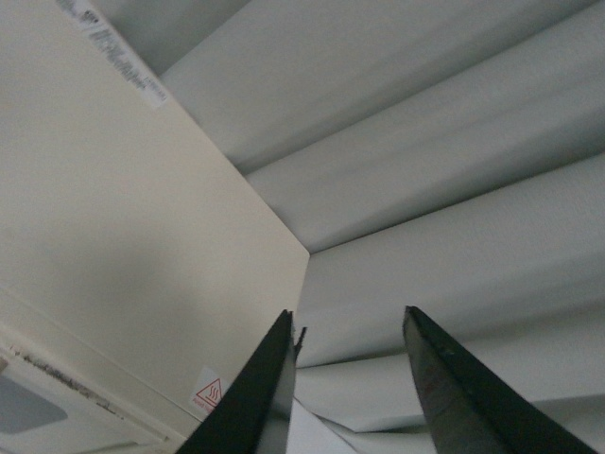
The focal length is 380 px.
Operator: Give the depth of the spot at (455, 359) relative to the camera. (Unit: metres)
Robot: 0.076 metres
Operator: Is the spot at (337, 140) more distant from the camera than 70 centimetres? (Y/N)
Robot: N
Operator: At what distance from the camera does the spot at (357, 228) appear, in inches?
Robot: 13.4 inches
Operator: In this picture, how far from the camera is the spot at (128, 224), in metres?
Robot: 0.212 metres
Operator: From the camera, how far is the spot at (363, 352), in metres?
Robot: 0.449 metres
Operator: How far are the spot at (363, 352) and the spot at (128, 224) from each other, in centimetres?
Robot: 32.8 centimetres
